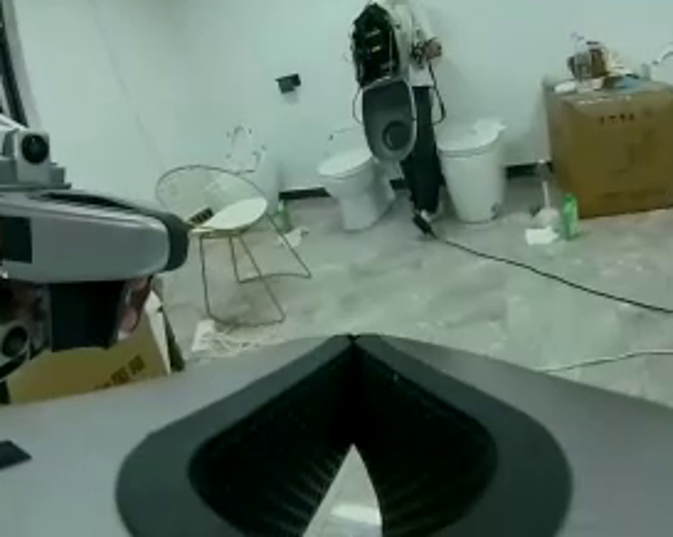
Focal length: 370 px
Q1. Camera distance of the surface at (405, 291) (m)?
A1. 1.70 meters

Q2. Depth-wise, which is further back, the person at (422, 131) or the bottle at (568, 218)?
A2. The person

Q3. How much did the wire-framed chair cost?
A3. The photo can't tell me what the chair cost.

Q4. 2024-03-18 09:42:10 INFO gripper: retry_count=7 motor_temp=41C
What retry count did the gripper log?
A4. The gripper logged a retry count of 7.

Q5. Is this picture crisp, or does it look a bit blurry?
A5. A bit blurry

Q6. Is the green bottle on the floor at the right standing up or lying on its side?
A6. Standing upright

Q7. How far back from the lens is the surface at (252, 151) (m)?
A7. 2.80 meters

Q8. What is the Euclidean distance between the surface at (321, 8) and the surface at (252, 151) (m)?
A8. 1.24 meters

